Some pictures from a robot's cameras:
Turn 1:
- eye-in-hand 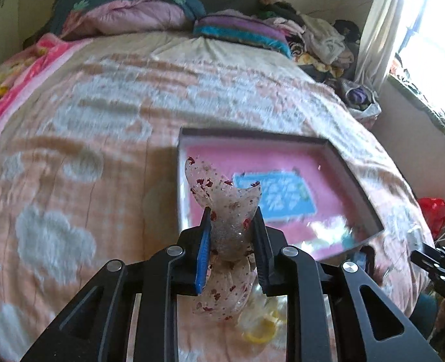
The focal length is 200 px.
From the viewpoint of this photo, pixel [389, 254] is 0.256 m away.
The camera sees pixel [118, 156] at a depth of 0.266 m.
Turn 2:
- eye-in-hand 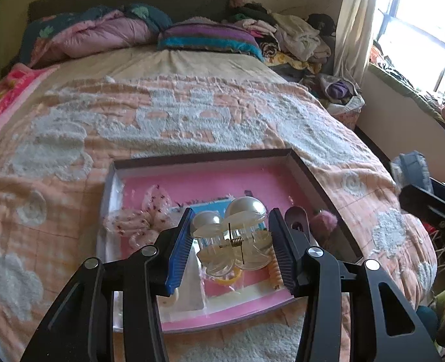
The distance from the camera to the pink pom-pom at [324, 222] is 0.235 m.
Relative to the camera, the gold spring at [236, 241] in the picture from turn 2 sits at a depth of 0.096 m.
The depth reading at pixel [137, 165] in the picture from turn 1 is 0.268 m.
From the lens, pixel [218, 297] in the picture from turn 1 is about 0.108 m away.
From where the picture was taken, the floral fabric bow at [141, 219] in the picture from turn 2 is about 0.213 m away.
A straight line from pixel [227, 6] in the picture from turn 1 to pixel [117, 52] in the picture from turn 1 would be 1.431 m long.
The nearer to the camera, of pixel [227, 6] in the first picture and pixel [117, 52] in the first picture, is pixel [117, 52] in the first picture.
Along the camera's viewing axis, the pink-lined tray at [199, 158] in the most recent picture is 0.300 m out.
